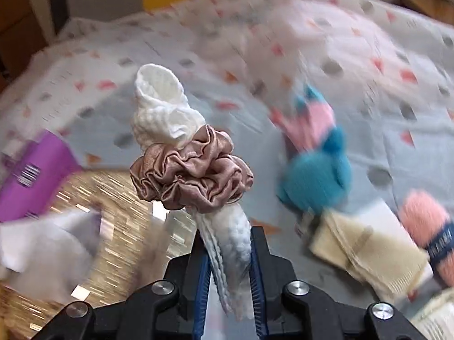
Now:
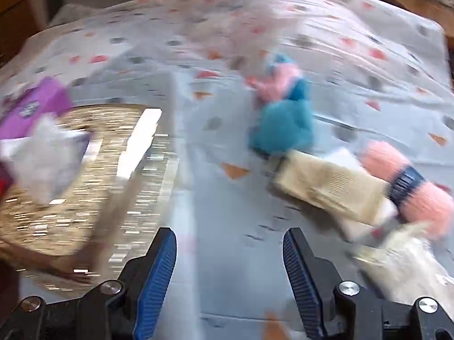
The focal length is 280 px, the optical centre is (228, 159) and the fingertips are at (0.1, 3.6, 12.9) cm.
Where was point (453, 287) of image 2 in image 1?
out of view
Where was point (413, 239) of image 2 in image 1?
[448, 304]
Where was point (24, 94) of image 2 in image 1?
[25, 150]
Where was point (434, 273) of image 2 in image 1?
out of view
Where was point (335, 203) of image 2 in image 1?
[376, 280]
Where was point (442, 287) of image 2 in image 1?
out of view
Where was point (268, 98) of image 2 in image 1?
[299, 146]
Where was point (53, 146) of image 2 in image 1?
[60, 239]
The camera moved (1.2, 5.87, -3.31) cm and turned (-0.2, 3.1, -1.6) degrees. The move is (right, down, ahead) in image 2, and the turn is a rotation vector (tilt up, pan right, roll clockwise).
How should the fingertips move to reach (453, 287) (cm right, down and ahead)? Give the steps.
In image 1: out of view, so can't triangulate
Depth by eye ~ 15.8 cm
Right of the camera ~ 18.7 cm
Down from the camera ~ 10.7 cm
Offset = (right, down, depth) - fingertips = (18.7, 10.7, 15.8) - (0.1, 3.6, 12.9) = (18.6, 7.1, 2.9) cm
Between the fingers? no
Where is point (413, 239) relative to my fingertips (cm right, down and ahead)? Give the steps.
In image 1: (448, 304)
Lens distortion: too large to triangulate
Depth by eye ~ 20.1 cm
Right of the camera ~ 16.3 cm
Down from the camera ~ 7.1 cm
Offset = (right, down, depth) - fingertips = (16.3, 7.1, 20.1) - (0.1, 3.6, 12.9) = (16.2, 3.5, 7.2) cm
Between the fingers? no
